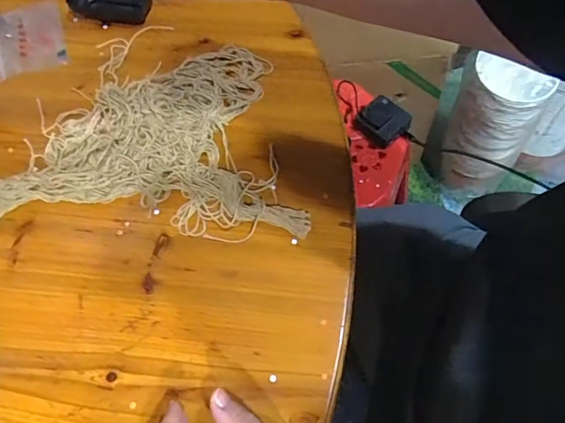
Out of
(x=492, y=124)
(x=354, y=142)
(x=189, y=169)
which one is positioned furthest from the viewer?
(x=492, y=124)

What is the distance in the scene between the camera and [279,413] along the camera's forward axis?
403 mm

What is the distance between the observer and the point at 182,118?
20.06 inches

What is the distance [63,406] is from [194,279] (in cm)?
15.0

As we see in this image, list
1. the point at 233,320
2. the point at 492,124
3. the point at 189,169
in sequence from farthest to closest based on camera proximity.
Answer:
the point at 492,124 > the point at 189,169 > the point at 233,320

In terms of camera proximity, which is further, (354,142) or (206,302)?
(354,142)

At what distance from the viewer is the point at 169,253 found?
47.1 centimetres

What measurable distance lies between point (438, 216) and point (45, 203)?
0.473 m

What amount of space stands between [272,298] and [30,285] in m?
0.237

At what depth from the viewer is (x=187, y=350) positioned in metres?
0.431

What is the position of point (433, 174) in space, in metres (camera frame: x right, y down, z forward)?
(0.424, -0.106, 1.306)

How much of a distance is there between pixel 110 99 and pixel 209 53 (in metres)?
0.131

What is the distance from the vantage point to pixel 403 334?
0.456m

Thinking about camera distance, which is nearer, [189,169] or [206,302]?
[206,302]

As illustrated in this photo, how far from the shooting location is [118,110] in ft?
1.723

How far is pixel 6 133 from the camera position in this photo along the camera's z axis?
0.548m

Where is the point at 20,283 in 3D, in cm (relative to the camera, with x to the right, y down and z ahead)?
(-25.4, 6.9, 46.8)

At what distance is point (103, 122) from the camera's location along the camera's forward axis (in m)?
0.525

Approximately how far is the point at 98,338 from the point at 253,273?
0.498 feet

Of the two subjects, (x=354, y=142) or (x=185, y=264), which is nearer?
(x=185, y=264)

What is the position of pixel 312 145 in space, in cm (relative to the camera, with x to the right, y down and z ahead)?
(3.4, -7.3, 51.1)

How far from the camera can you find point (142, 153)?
500 millimetres

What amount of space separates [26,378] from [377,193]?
56.9 centimetres
